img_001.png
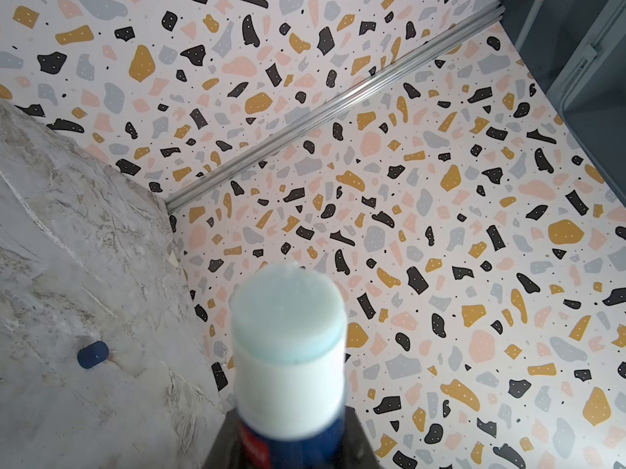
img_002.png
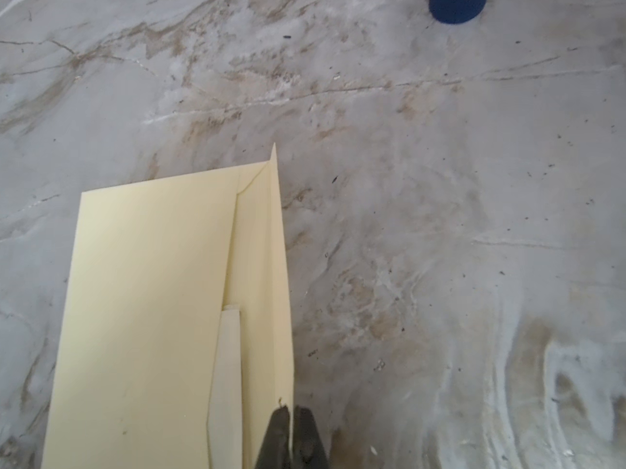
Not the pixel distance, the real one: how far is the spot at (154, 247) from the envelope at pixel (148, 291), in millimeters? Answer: 21
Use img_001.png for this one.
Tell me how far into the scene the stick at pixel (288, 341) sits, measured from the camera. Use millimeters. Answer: 56
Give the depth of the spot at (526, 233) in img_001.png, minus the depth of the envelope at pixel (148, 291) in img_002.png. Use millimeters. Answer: 577
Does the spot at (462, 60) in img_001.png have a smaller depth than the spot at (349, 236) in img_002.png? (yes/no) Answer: no
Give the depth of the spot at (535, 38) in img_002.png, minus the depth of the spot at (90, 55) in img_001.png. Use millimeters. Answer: -349
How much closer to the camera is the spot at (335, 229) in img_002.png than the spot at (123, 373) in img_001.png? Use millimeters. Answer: 300
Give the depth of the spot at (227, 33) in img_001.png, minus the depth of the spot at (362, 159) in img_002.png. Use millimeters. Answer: 425
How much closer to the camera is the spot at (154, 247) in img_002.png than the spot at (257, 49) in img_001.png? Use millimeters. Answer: 470
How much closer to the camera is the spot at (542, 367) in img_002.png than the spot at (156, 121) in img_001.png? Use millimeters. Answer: 535
